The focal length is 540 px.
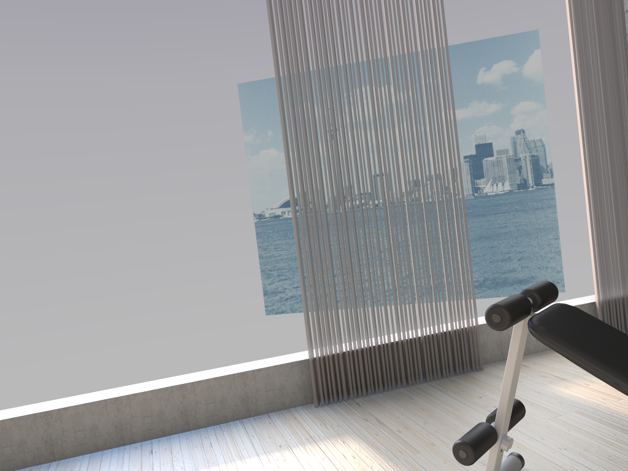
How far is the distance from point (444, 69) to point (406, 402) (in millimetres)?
1966

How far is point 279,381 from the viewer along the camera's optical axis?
10.1 feet

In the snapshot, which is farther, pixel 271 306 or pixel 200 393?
pixel 271 306

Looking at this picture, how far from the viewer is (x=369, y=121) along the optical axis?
315cm

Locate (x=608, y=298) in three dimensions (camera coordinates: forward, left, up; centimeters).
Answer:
(368, -200, -43)

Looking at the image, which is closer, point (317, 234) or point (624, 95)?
point (317, 234)

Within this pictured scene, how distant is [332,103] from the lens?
310 cm

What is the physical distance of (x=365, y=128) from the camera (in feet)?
10.3

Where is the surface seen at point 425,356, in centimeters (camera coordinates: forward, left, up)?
(325, -67, -72)

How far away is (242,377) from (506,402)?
160 centimetres

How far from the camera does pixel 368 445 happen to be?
8.18ft

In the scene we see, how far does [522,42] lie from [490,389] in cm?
3146

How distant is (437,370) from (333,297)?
2.66 feet

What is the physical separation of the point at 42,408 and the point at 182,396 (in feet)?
2.27

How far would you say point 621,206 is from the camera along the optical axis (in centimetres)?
370

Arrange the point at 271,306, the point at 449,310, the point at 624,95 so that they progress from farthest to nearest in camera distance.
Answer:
the point at 271,306 > the point at 624,95 > the point at 449,310

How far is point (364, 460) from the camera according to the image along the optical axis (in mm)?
2344

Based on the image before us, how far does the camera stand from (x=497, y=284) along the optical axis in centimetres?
3139

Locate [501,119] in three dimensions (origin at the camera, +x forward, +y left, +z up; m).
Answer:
(30.78, -10.64, 6.58)

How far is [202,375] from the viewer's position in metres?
3.03

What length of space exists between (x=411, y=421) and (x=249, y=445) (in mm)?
812

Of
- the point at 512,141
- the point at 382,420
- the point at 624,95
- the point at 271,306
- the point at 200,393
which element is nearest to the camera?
the point at 382,420

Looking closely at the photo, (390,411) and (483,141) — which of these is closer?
(390,411)
